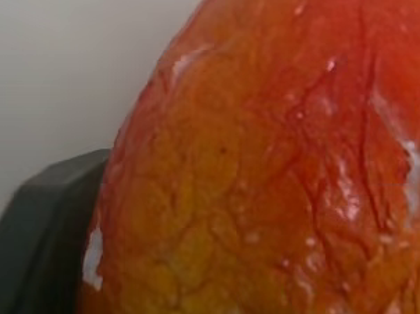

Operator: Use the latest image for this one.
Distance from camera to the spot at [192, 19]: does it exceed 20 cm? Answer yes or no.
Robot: no
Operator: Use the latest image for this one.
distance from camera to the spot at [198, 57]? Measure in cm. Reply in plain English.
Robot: The estimated depth of the spot at [198, 57] from the camera is 6.4 cm.
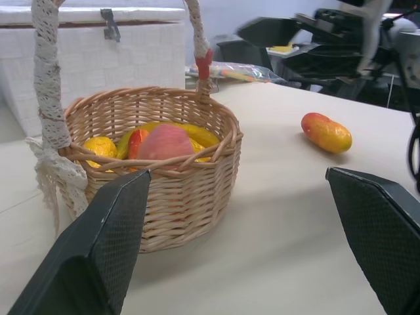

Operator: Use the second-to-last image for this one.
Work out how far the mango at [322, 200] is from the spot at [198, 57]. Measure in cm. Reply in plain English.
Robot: The segment joining the mango at [322, 200] and the spot at [198, 57] has a length of 2.2 cm.
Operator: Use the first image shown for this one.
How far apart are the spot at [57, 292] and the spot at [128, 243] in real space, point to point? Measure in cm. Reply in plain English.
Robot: distance from the spot at [57, 292] to the spot at [128, 243] is roughly 1.0 cm
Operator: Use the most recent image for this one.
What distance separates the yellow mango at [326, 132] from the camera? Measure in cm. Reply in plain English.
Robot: The camera is separated from the yellow mango at [326, 132] by 42.3 cm.
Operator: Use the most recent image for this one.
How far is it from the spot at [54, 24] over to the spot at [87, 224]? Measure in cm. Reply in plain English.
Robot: Straight-line distance, the spot at [54, 24] to the spot at [87, 224]: 14.6 cm.
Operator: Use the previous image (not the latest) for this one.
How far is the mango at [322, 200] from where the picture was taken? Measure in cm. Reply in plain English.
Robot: The mango at [322, 200] has a depth from the camera of 5.7 cm.
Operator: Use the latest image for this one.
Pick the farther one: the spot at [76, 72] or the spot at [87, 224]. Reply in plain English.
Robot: Comparing the spot at [76, 72] with the spot at [87, 224], the object at greater depth is the spot at [76, 72].
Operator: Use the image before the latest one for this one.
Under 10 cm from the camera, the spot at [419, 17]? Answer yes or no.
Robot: yes
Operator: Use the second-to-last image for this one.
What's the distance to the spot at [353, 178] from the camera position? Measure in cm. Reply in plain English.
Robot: The photo places the spot at [353, 178] at a depth of 5.7 cm.
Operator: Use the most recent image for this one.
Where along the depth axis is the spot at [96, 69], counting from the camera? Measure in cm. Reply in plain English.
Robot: The camera is separated from the spot at [96, 69] by 46.1 cm.
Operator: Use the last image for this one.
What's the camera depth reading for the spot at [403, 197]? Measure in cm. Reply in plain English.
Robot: The camera is separated from the spot at [403, 197] by 6.8 cm.
